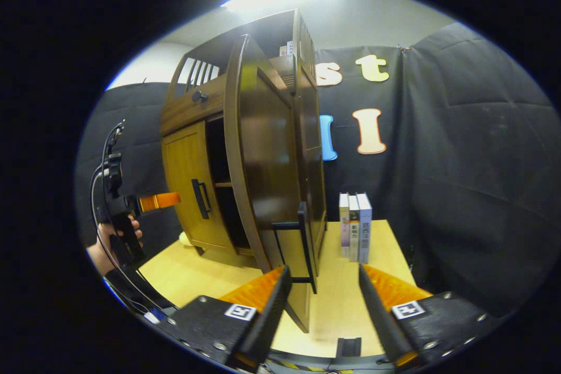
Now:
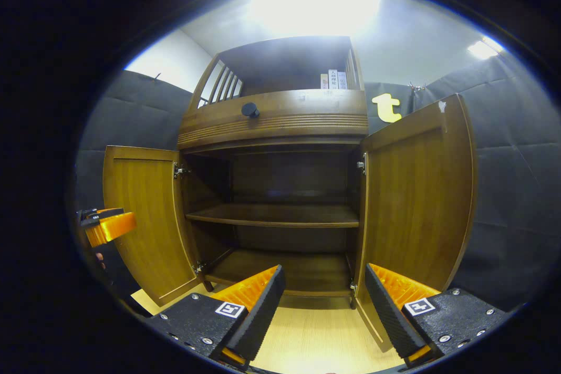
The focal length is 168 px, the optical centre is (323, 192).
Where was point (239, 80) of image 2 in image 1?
[214, 66]
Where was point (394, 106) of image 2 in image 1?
[380, 66]
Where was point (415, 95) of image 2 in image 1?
[403, 54]
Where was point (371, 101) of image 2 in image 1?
[355, 63]
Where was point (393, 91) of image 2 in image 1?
[378, 52]
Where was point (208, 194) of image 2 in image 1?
hidden
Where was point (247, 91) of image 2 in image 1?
[221, 73]
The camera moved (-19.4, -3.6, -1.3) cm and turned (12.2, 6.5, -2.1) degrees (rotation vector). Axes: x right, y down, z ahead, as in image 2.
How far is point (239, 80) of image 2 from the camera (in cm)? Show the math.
In image 1: (214, 66)
Lens distortion: too large to triangulate
Estimated depth ≈ 58.9 cm
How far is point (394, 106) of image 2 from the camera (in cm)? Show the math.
In image 1: (380, 66)
Lens distortion: too large to triangulate
Estimated depth ≈ 93.4 cm
